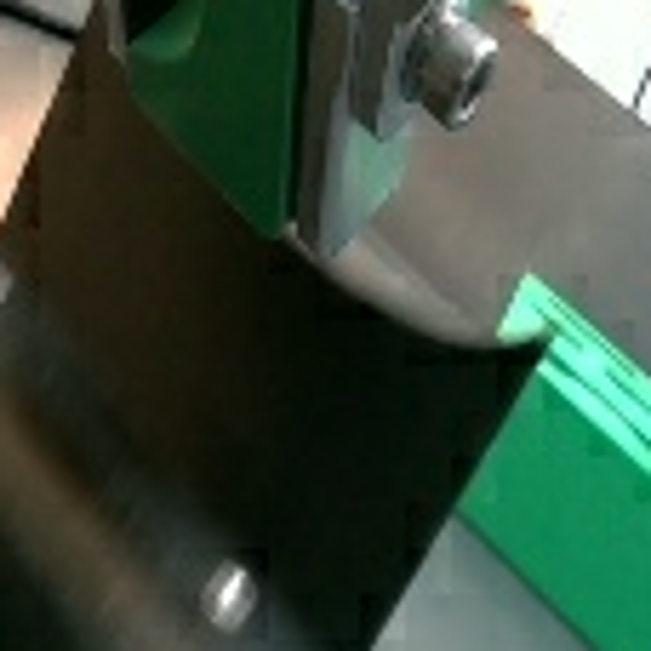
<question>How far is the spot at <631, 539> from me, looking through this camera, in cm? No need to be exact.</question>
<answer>32 cm</answer>
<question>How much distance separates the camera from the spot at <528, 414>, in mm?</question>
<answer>322 mm</answer>
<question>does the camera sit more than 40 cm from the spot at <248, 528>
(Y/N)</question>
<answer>N</answer>
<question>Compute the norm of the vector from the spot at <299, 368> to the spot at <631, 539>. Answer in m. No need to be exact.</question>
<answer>0.17 m</answer>
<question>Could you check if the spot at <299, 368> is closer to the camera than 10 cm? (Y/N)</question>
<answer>N</answer>
